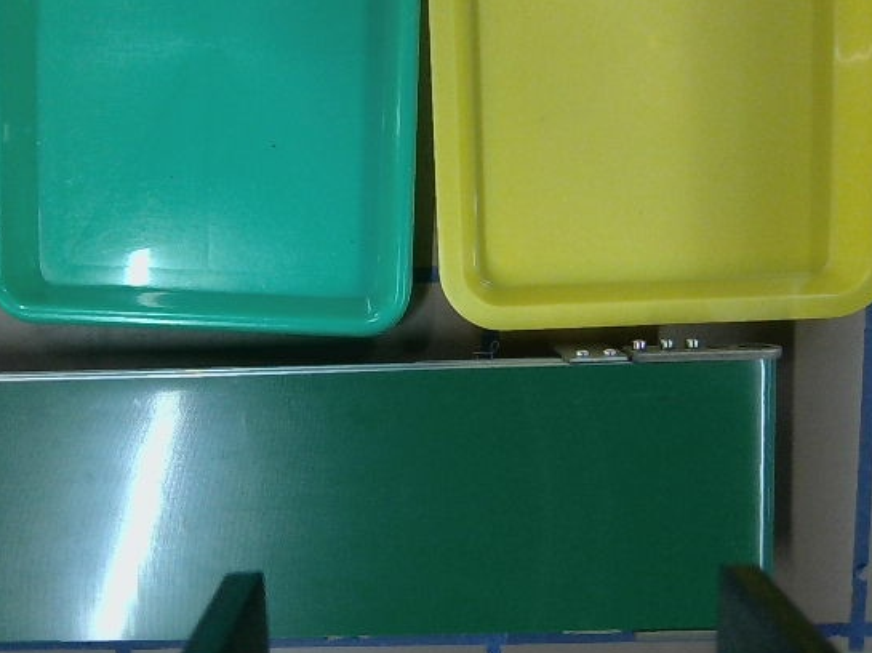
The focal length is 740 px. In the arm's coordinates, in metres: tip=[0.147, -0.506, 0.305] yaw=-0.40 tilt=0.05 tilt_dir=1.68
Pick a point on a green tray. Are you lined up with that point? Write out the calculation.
Green tray: pixel (199, 96)
Where the gripper would land: (467, 403)
Offset right in the picture ≈ -0.158 m
Offset up in the picture ≈ 0.179 m
Picture right, in the arm's axes = (cos(yaw), sin(yaw)) = (cos(-0.40), sin(-0.40)) = (0.921, -0.389)
Picture up, in the arm's axes = (-sin(yaw), cos(yaw)) = (0.389, 0.921)
Move = offset right × picture right + offset up × picture up = -0.158 × (0.921, -0.389) + 0.179 × (0.389, 0.921) = (-0.076, 0.226) m
New position = tip + move = (0.147, -0.506) + (-0.076, 0.226) = (0.071, -0.280) m
Length of the move = √((-0.076)² + 0.226²) = 0.238 m
Lined up (within 0.02 m)? 0.238 ≥ 0.02, so no
